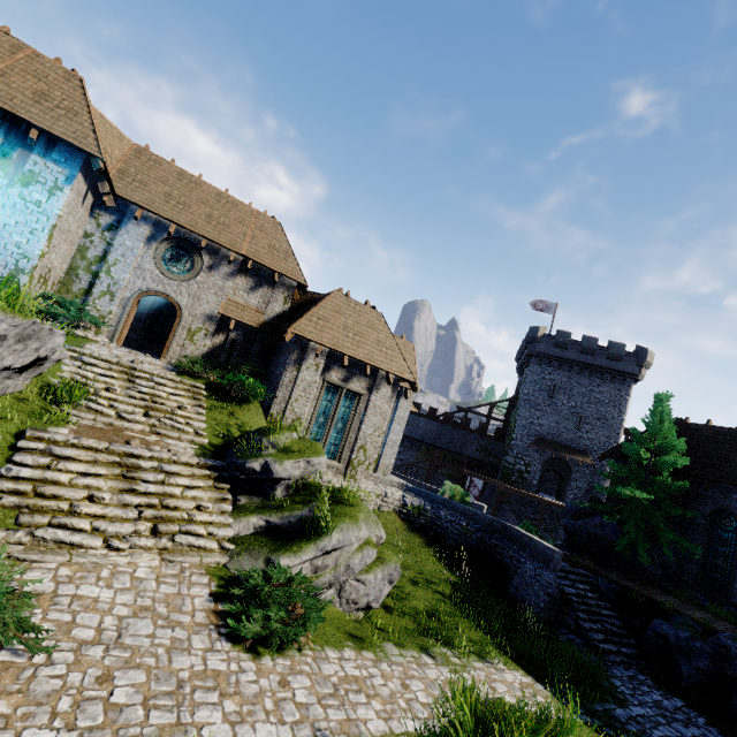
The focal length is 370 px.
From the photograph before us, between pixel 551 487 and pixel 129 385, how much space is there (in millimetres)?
45640

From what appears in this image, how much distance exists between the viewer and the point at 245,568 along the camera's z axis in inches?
341

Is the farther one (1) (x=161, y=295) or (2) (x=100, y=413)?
(1) (x=161, y=295)

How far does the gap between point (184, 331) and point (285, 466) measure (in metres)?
9.67

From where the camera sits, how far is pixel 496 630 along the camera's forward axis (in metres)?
12.4

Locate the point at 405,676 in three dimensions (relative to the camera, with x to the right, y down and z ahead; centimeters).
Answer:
(81, 666, 797)

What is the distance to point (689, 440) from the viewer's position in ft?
69.2

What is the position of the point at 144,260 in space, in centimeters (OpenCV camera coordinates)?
(-977, -470, 1608)

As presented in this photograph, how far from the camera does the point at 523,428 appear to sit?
38781 millimetres

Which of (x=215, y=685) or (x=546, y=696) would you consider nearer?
(x=215, y=685)

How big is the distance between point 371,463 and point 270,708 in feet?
41.9

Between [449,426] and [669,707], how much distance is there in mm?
31355

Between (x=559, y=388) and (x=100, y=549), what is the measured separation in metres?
40.4

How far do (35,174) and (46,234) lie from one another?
192 cm

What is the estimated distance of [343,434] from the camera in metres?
17.8

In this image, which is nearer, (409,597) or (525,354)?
(409,597)

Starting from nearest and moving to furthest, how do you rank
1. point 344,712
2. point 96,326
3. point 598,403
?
point 344,712
point 96,326
point 598,403

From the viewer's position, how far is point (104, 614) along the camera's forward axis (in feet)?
20.6

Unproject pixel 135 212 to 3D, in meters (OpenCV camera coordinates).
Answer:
(-9.99, -6.68, 15.78)

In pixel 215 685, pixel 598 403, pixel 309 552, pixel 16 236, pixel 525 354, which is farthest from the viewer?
pixel 525 354

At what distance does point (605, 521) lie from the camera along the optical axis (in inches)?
762

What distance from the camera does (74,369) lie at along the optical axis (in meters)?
11.4

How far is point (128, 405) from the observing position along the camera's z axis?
1153cm
